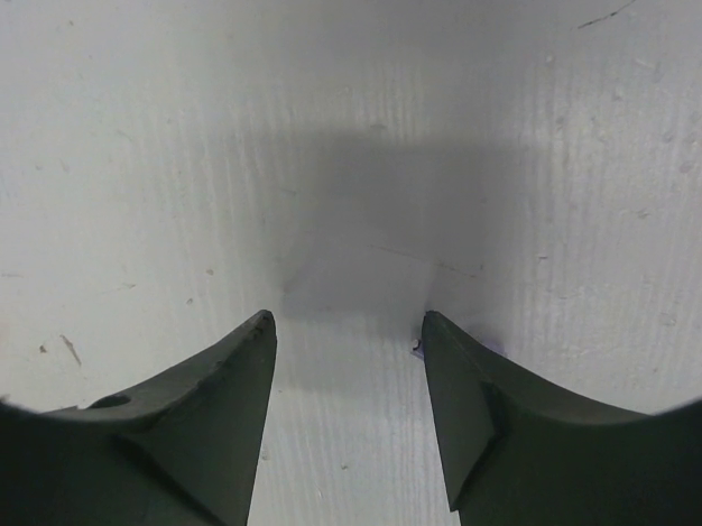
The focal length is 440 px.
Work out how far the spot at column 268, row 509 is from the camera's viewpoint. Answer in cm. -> around 20.2 centimeters
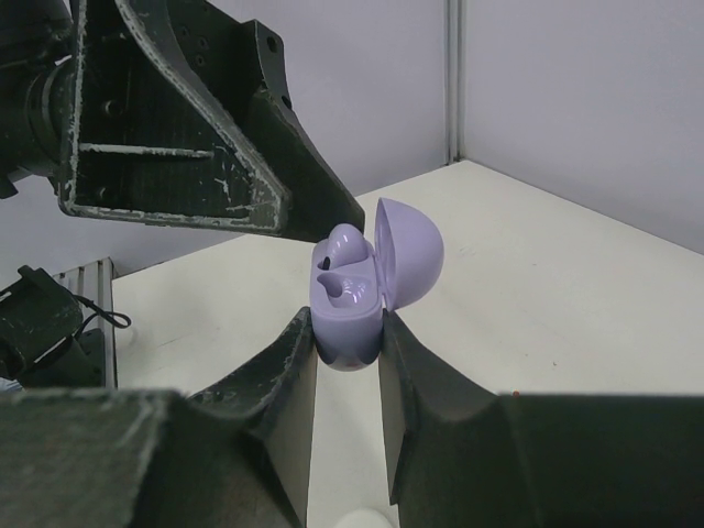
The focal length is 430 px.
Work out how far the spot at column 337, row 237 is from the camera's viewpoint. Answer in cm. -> around 13.5 centimeters
